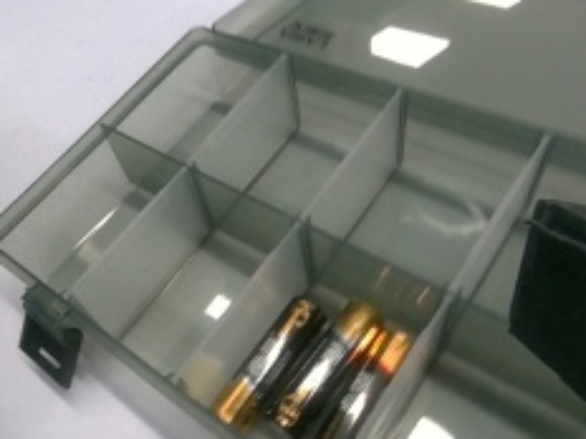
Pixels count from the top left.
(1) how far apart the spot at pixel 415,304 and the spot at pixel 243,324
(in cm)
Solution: 5.1 centimeters
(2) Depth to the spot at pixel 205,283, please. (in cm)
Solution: 21.0 centimeters
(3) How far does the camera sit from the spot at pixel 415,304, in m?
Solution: 0.169 meters
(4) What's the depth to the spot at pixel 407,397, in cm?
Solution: 17.7 centimeters
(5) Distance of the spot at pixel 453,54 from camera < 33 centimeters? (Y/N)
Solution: Y
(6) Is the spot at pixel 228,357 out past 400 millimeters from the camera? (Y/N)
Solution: N
